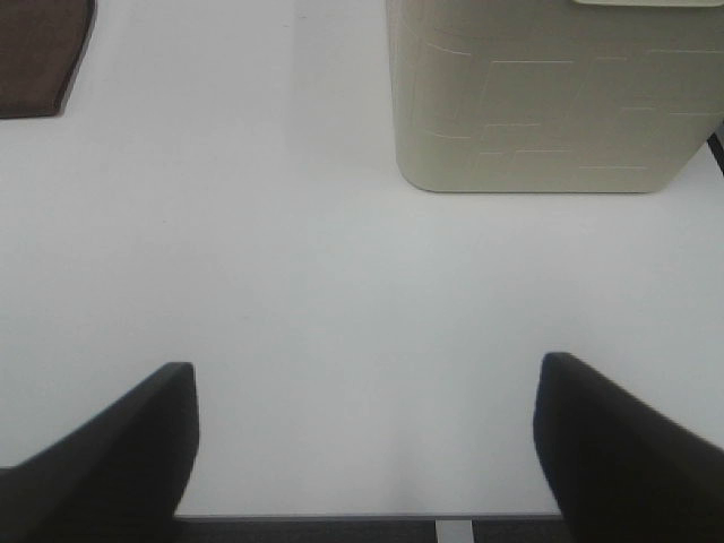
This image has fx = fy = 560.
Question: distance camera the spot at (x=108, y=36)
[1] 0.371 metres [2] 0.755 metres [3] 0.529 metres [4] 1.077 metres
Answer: 3

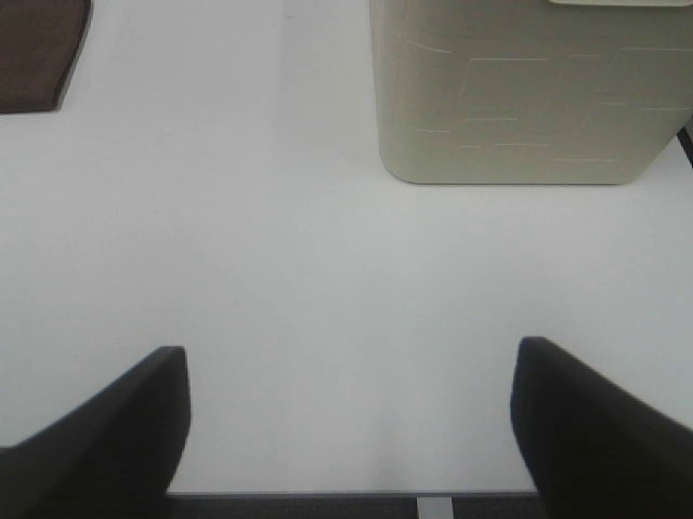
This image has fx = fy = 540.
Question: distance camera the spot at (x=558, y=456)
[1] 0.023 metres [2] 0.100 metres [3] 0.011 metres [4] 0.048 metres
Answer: 2

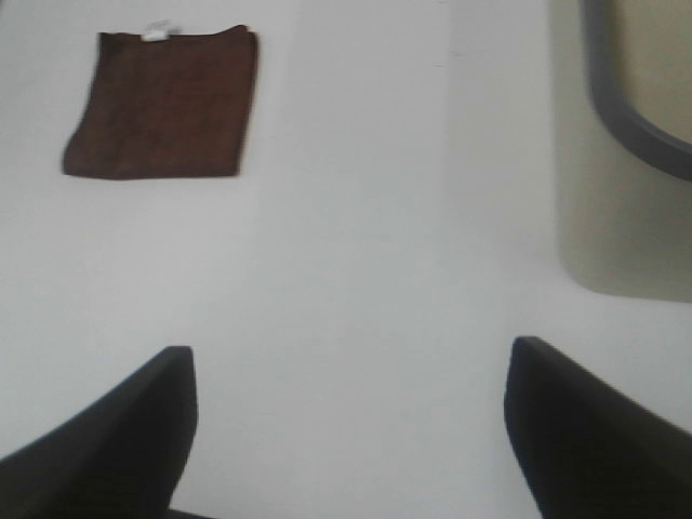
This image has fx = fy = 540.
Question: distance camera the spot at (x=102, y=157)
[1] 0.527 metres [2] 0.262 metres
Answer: 1

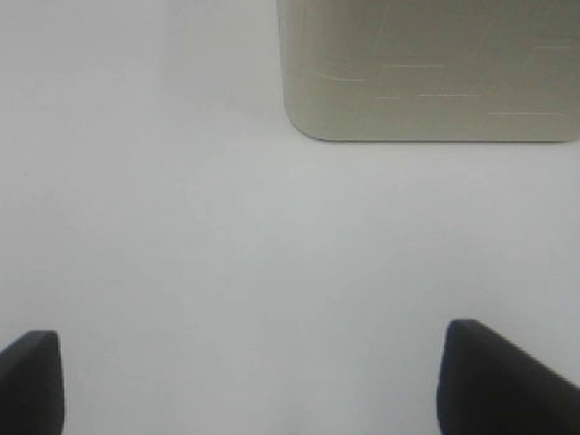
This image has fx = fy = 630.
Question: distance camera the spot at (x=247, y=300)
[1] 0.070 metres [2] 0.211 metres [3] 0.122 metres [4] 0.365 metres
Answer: 4

